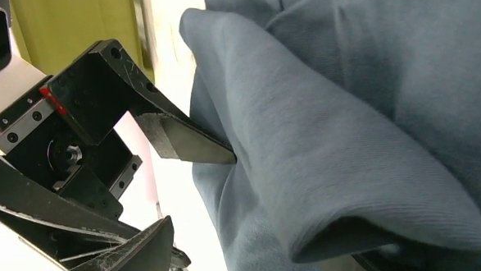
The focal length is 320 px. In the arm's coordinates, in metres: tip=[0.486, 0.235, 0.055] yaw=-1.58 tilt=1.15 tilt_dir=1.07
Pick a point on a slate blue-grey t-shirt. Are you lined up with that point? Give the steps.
Slate blue-grey t-shirt: pixel (326, 52)
Spot straight below the gripper: (322, 203)
Offset right in the picture ≈ -0.002 m
Offset up in the picture ≈ 0.074 m
Picture right, in the arm's axes = (cos(yaw), sin(yaw)) = (cos(-1.58), sin(-1.58)) = (-0.009, -1.000)
Picture up, in the arm's axes = (-sin(yaw), cos(yaw)) = (1.000, -0.009)
Move = offset right · picture right + offset up · picture up = -0.002 · (-0.009, -1.000) + 0.074 · (1.000, -0.009) = (0.074, 0.001) m
Target = tip + move = (0.486, 0.235) + (0.074, 0.001) = (0.560, 0.236) m
Length of the move = √(0.074² + 0.001²) = 0.074 m
Lined up (within 0.02 m)? 0.074 ≥ 0.02, so no
